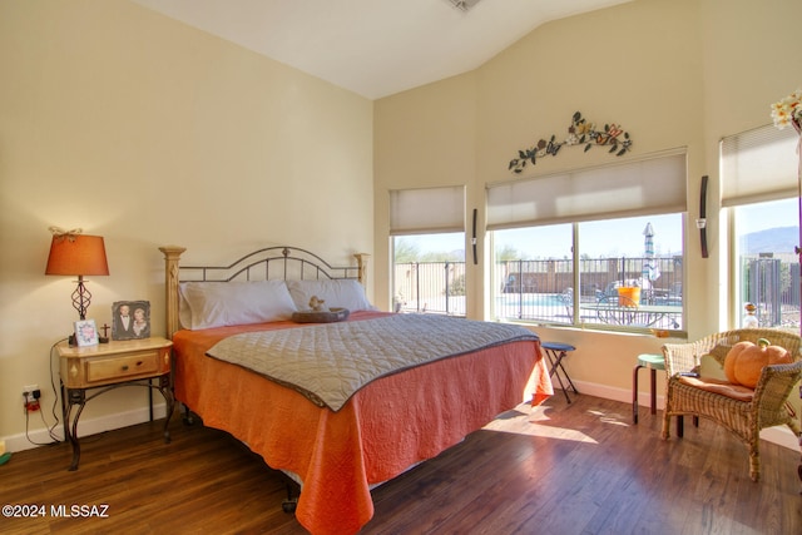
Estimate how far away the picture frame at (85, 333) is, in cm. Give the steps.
Opposite edges: (86, 319), (86, 347)
True size ≈ 18.0 cm
Size in pixels = 347 − 319 = 28 px
Focal length ≈ 390 px
Depth = focal length × true size / size in pixels = 390 × 18.0 / 28 = 250.7 cm
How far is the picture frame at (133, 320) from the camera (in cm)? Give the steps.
Opposite edges: (130, 300), (130, 339)
True size ≈ 27.7 cm
Size in pixels = 339 − 300 = 39 px
Depth = focal length × true size / size in pixels = 390 × 27.7 / 39 = 277.0 cm
